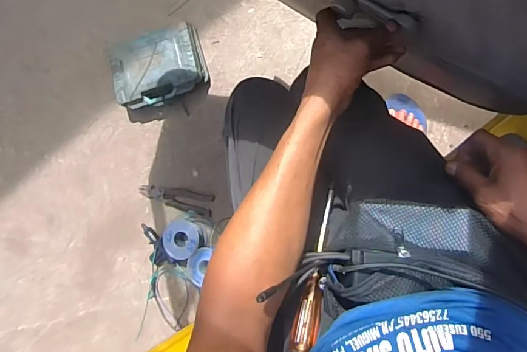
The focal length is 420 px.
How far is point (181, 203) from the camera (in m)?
1.14
